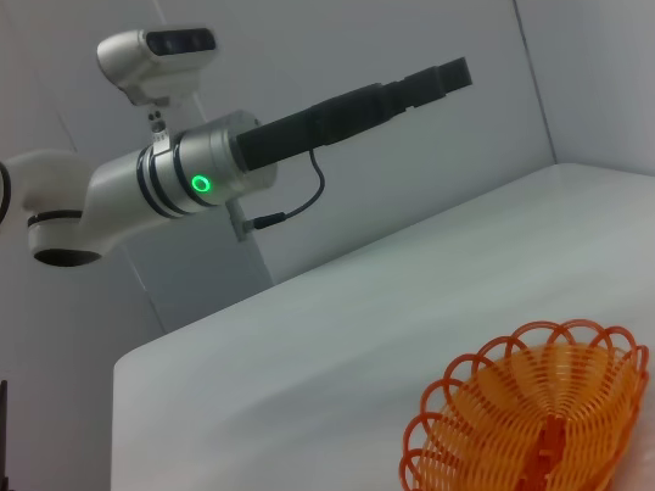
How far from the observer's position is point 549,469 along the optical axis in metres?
0.408

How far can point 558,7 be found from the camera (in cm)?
82.4

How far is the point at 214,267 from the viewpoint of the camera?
4.095 feet

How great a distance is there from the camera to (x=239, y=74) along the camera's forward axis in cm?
84.3

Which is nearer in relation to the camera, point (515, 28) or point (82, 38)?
point (515, 28)

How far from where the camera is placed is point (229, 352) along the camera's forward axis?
74.3 centimetres

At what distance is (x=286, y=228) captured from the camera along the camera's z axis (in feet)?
2.930

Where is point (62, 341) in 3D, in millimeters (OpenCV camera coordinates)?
(-432, 157, 1226)

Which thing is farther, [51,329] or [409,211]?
[51,329]

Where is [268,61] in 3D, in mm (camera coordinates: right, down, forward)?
(-67, -210, 847)

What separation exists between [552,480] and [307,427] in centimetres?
20.9

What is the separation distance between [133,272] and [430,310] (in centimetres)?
69.9

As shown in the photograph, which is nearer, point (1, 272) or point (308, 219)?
point (308, 219)

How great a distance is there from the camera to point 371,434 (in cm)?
51.2

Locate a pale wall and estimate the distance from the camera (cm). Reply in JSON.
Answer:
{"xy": [356, 26], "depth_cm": 86.3}

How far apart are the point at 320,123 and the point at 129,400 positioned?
0.401 metres

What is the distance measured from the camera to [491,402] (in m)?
0.460

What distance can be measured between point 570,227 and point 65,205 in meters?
0.473
